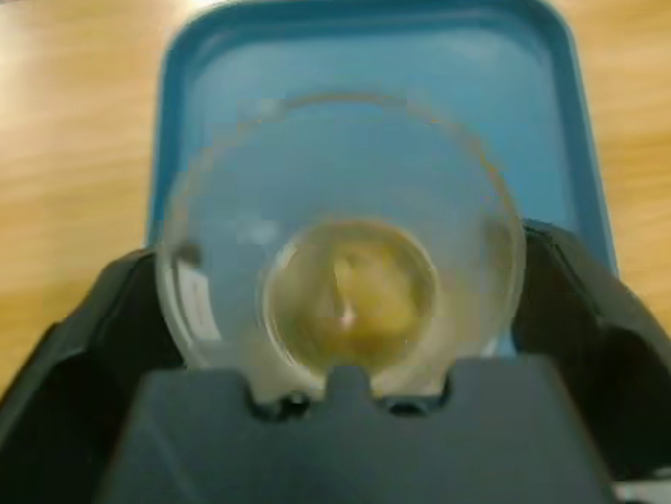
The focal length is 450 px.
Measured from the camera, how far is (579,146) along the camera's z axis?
0.17m

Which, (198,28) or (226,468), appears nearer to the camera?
(226,468)

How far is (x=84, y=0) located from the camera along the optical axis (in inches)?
8.95

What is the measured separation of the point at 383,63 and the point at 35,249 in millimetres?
168

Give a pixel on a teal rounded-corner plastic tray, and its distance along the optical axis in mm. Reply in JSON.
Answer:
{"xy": [372, 32], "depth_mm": 205}

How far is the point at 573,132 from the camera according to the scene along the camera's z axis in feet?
0.59

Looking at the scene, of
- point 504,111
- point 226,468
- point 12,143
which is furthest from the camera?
point 12,143

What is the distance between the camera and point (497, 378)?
0.06 metres

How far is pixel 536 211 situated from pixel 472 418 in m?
0.14

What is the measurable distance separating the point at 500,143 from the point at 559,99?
0.100ft

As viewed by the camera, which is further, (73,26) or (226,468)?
(73,26)

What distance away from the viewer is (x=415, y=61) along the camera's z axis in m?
0.20

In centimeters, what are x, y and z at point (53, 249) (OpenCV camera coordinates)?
(-11.8, -0.1, 19.1)

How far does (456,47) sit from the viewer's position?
0.20m

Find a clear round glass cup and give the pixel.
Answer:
(337, 261)

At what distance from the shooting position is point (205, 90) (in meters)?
0.20

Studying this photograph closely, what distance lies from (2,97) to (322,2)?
15.5 cm

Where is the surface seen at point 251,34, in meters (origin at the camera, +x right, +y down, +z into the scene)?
(-0.038, -0.098, 0.208)

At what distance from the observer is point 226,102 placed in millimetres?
201
